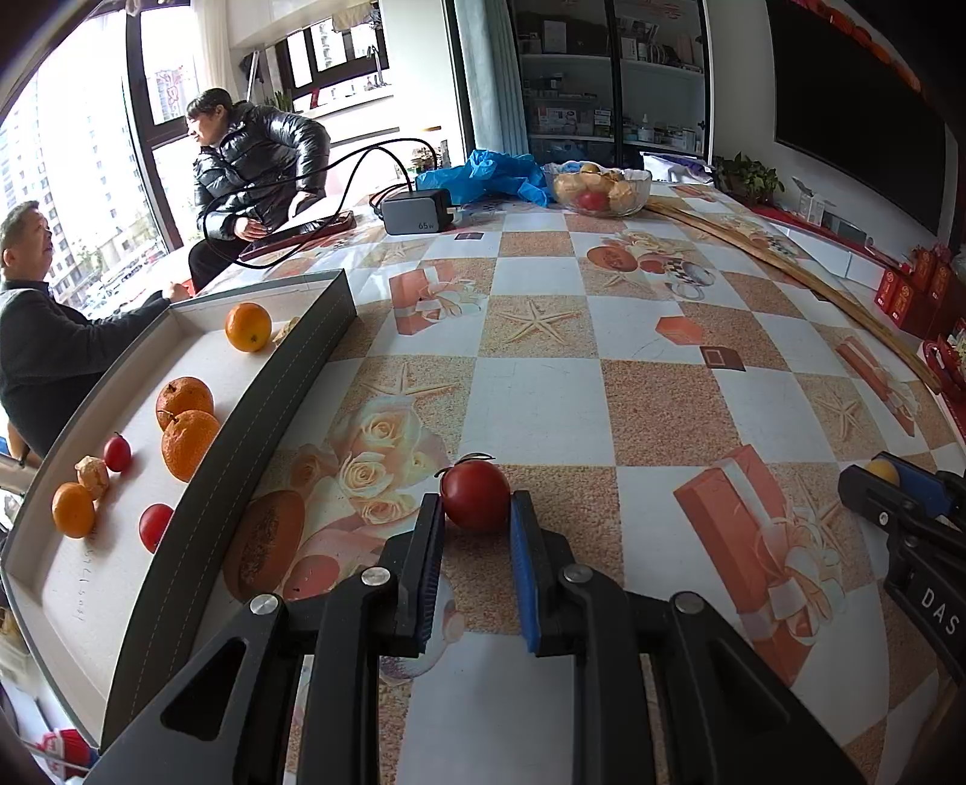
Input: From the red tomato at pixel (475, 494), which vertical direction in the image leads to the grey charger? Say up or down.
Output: up
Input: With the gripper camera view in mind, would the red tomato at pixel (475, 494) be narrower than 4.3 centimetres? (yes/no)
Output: yes
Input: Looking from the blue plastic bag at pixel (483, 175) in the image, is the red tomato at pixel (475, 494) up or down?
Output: down
